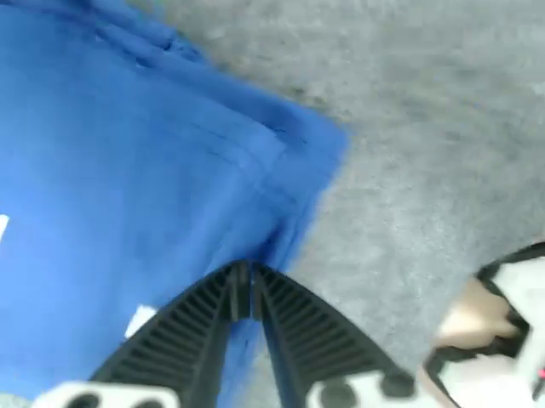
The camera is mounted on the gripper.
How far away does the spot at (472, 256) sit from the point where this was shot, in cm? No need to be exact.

17cm

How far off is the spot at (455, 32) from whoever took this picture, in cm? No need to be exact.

15cm

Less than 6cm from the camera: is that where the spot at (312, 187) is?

no

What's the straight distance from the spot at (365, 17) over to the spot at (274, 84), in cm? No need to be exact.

4cm

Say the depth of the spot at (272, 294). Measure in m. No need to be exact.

0.11m

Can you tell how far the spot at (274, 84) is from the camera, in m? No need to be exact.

0.15m

